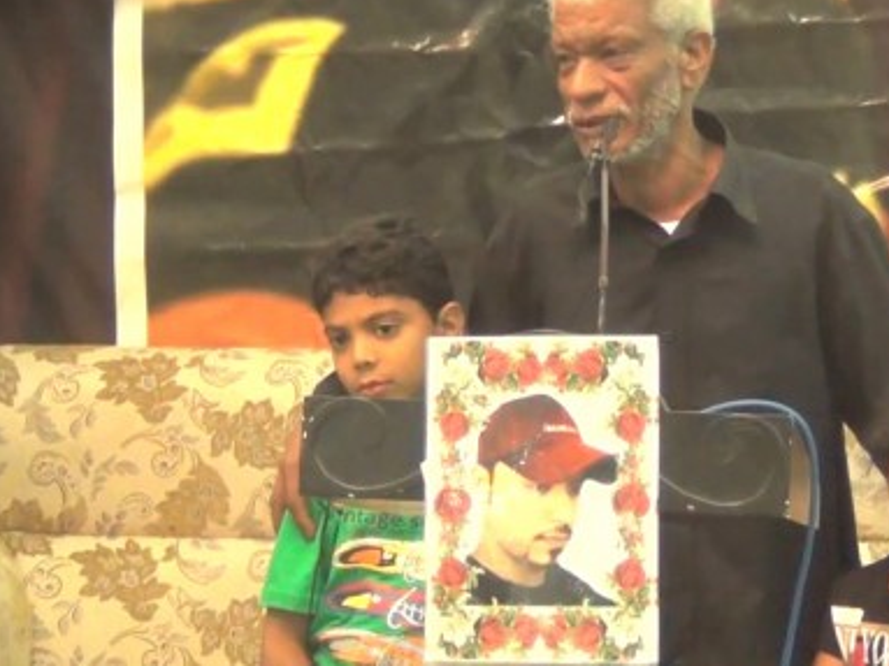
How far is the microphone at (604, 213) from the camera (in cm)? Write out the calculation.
Opposite edges: (607, 123), (597, 332)
Actual size across the line of sight ≈ 21.6 cm
Apparent size = sqrt((607 - 597)^2 + (332 - 123)^2) = 209 px
Focal length ≈ 3670 px
Distance = focal length * actual size / apparent size = 3670 * 21.6 / 209 = 379.3 cm
